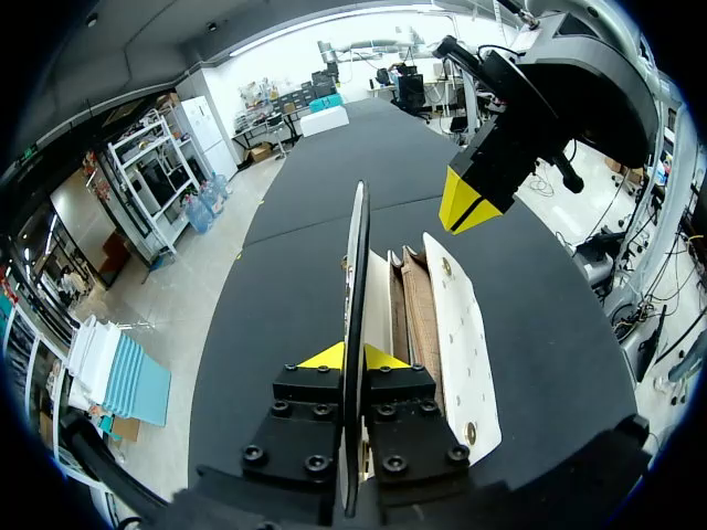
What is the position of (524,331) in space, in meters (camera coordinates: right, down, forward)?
(0.231, 0.094, 0.245)

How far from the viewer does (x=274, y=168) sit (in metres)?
3.747

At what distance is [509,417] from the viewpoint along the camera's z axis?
17.9 centimetres

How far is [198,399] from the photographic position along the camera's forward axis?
0.938 feet

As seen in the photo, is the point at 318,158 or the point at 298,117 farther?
the point at 298,117

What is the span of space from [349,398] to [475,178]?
138mm

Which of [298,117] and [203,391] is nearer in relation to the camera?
[203,391]

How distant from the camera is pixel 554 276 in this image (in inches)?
10.94

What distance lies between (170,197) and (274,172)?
5.835 feet

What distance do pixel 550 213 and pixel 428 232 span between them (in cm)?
178.7

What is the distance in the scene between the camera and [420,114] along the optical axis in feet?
12.980

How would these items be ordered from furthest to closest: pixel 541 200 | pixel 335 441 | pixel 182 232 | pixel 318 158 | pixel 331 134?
pixel 182 232 → pixel 541 200 → pixel 331 134 → pixel 318 158 → pixel 335 441

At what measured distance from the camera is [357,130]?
3.658 feet

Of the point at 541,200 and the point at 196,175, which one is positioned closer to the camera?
the point at 541,200

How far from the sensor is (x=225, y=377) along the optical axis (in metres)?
0.312

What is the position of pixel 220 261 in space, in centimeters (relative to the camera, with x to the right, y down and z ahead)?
(-133.1, -1.7, 207.6)

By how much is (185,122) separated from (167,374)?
3998mm

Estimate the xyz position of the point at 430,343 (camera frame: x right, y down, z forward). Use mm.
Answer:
(52, 55, 146)

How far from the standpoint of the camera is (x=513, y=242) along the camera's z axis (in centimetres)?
35.1

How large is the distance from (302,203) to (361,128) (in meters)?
0.771

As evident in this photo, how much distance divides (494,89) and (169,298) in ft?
9.071

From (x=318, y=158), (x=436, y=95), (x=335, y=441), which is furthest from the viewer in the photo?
(x=436, y=95)

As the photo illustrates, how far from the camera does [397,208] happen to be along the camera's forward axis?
506mm
